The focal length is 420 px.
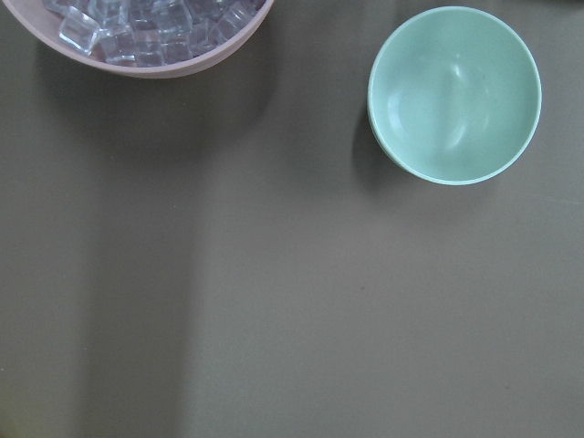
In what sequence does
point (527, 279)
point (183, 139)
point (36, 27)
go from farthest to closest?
point (527, 279), point (183, 139), point (36, 27)

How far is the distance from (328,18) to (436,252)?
0.746 feet

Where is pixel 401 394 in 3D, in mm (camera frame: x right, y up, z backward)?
(97, -160, -381)

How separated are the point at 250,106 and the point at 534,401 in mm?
374

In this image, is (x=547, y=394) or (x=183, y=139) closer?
(x=183, y=139)

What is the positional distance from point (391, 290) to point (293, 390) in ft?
0.41

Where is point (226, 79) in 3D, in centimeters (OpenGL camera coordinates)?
(-5.7, 11.8, -36.2)

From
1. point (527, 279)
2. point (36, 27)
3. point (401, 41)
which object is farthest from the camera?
point (527, 279)

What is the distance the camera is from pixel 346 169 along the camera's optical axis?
0.37 meters

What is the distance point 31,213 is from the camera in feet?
1.16

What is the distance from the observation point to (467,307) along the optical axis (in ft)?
1.26

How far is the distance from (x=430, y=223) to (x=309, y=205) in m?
0.11

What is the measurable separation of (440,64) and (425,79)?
0.68 inches

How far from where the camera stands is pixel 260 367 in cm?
37.1

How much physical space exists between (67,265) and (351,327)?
0.822ft

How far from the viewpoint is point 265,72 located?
0.36 m

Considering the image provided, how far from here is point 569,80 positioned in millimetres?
384

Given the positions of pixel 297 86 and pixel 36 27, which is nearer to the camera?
pixel 36 27

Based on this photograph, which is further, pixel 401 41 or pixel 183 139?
pixel 183 139

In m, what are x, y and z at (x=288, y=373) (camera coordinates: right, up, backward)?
(-0.004, -0.138, -0.373)

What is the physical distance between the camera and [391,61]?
337 millimetres

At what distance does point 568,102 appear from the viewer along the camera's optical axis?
1.263 feet

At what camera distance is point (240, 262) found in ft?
1.20
